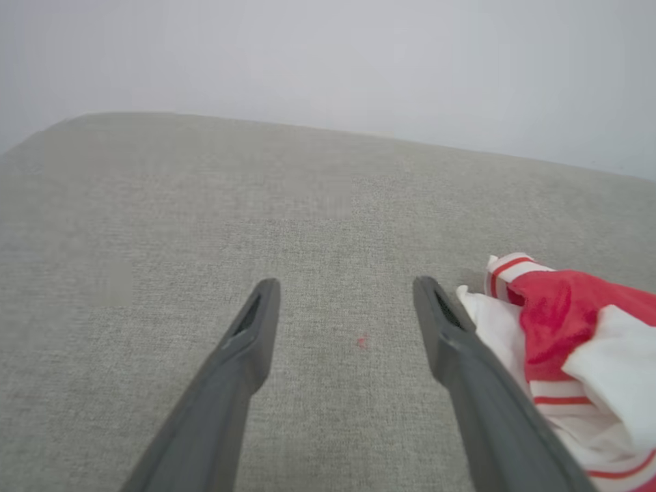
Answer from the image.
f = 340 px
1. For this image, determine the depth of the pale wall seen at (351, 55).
19.4 in.
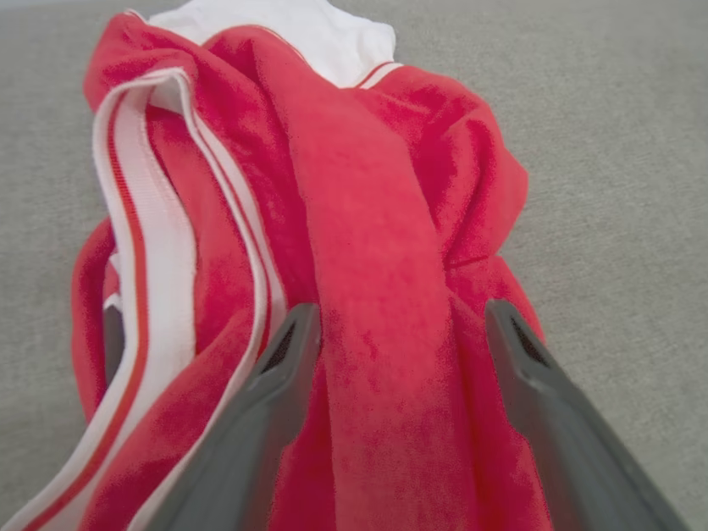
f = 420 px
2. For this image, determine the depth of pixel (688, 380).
6.9 in.
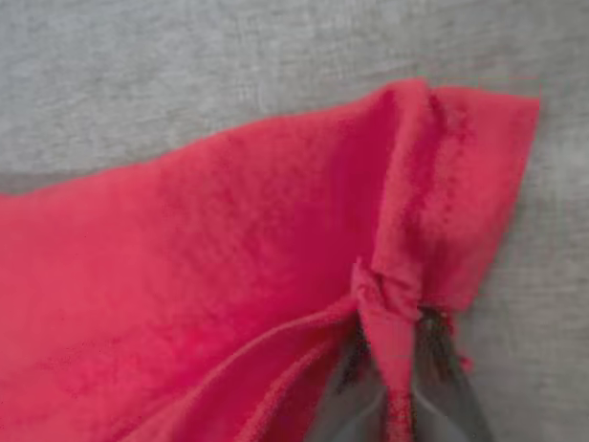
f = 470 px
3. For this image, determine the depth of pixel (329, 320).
3.7 in.
